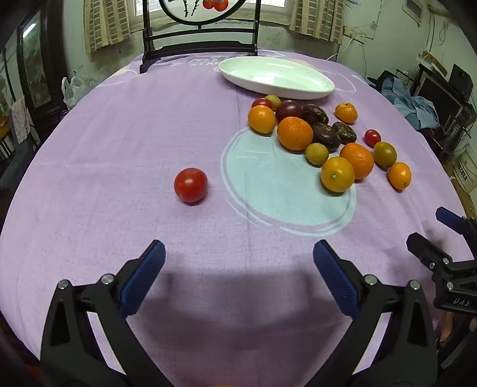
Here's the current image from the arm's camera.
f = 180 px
### Which is the more distant of the small orange at <345, 112> and the orange fruit at <295, 132>?
small orange

### Which is the more distant of the white plate and the small red tomato at <191, 180>?
white plate

### Hey, how wide's the small red tomato at <191, 180> (millimeters)? Leave out the unit.
29

